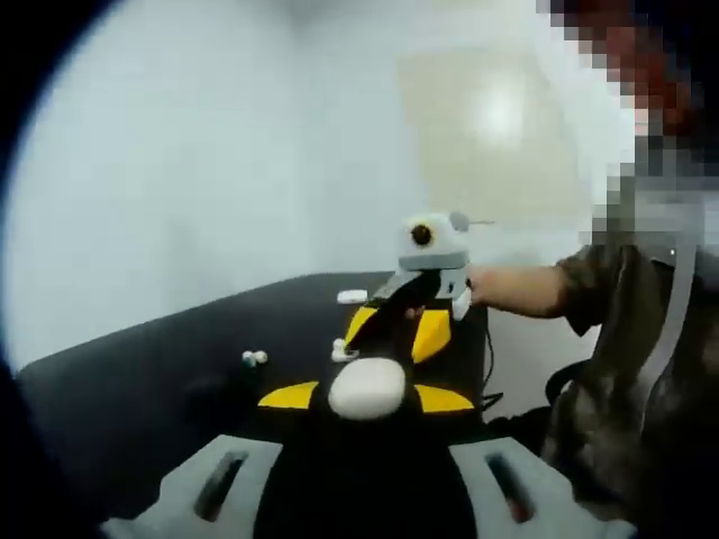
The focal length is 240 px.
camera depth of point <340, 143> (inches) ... 33.7
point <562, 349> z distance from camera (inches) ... 24.1
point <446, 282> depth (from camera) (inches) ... 9.0
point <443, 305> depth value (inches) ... 7.6
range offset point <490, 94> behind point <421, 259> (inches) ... 12.2
